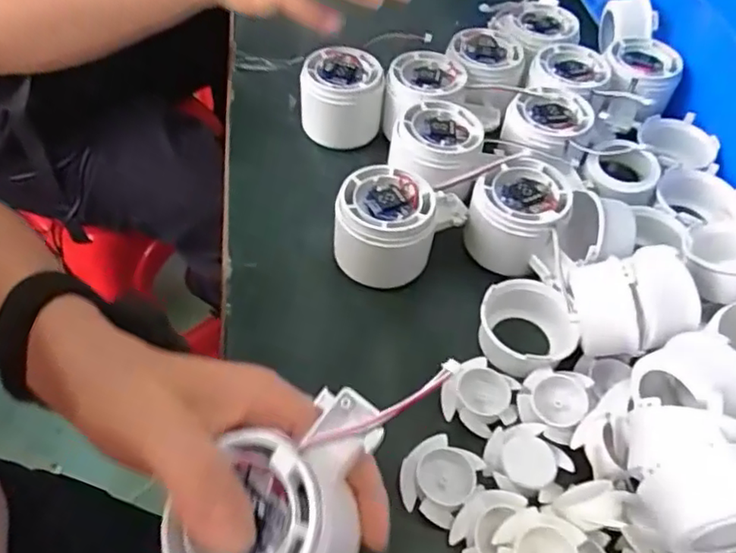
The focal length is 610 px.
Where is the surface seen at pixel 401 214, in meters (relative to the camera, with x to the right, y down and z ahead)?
(0.019, -0.034, 0.337)

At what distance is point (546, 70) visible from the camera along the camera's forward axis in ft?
1.436

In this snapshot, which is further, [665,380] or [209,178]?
[209,178]

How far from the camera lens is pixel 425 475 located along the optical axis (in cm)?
29.6

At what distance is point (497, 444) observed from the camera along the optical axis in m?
0.306

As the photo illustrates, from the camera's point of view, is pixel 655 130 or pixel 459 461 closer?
pixel 459 461

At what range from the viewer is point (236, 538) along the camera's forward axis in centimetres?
19.3

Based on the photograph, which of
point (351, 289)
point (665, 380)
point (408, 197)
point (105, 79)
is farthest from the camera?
point (105, 79)

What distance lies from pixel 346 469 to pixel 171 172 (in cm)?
59.3

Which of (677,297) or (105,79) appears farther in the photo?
(105,79)

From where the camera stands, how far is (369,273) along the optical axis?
1.166ft

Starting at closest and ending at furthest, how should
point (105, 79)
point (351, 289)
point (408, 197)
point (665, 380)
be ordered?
1. point (665, 380)
2. point (408, 197)
3. point (351, 289)
4. point (105, 79)

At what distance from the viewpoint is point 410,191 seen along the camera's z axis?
1.147 feet

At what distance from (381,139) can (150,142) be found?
38.2 cm

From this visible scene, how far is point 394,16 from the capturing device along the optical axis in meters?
0.563

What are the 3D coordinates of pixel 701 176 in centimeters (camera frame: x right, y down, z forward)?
(22.9, -6.8, 41.6)

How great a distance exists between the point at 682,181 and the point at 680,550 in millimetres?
261

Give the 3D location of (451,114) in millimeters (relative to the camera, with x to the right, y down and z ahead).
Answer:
(55, -106, 396)

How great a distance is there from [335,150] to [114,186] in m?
0.423

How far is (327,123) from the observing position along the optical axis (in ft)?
1.402

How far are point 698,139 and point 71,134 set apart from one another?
0.667 metres

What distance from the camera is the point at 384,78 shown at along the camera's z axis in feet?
1.375

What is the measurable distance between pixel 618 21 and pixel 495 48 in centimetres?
12.9
